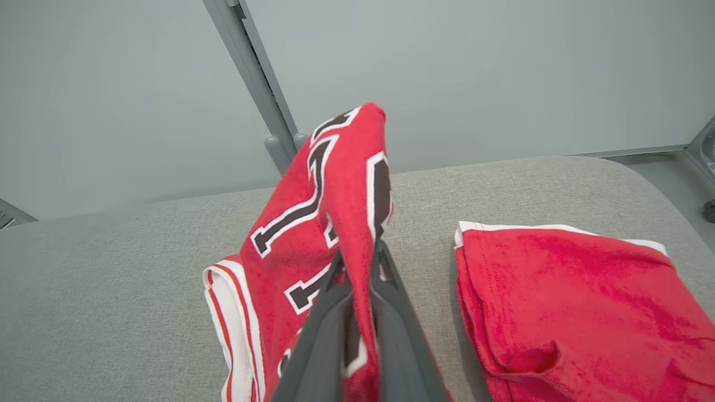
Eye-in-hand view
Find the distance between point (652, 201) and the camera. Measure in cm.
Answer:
27.4 cm.
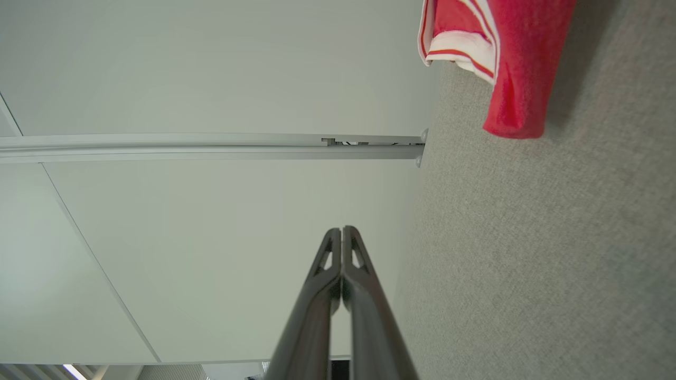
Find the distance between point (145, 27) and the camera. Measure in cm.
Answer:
45.4 cm.
